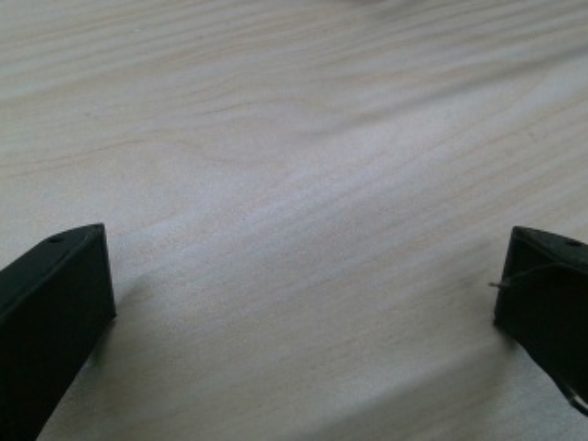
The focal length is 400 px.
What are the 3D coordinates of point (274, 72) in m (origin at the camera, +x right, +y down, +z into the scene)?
(-0.007, -0.050, 0.135)

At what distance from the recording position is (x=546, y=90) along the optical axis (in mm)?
136

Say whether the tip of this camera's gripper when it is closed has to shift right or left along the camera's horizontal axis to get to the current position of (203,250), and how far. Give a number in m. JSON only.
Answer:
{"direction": "left", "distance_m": 0.027}

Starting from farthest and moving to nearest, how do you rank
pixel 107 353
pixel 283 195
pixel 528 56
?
pixel 528 56 > pixel 283 195 > pixel 107 353

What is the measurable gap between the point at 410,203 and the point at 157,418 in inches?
3.35

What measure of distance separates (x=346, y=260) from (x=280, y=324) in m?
0.02

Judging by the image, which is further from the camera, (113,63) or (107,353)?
(113,63)

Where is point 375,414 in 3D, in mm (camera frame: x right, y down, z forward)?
(18, 44, 90)

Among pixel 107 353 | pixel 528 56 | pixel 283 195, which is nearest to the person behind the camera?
pixel 107 353

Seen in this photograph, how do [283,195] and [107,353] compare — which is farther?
[283,195]

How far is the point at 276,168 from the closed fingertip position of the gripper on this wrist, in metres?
0.02

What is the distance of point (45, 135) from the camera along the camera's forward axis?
11.9 cm

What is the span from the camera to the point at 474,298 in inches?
4.09

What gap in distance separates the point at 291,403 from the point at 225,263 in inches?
1.48

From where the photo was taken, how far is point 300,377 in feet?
0.30

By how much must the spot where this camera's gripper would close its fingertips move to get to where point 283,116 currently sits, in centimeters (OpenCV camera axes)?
(-0.6, -4.0, 1.3)

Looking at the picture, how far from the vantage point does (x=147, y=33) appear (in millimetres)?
140

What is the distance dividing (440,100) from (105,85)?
0.11 metres

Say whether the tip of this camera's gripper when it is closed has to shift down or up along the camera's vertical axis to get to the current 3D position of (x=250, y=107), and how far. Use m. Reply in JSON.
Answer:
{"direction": "up", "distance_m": 0.044}

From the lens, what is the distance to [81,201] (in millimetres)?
110

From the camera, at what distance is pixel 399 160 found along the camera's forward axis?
0.12m

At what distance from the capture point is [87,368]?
0.298 feet

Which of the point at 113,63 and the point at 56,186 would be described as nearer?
the point at 56,186

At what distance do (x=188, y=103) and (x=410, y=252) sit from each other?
82 mm

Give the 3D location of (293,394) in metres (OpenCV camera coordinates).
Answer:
(0.000, 0.040, 0.091)

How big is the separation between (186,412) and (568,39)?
0.17 metres

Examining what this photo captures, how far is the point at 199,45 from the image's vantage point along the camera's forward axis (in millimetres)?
139
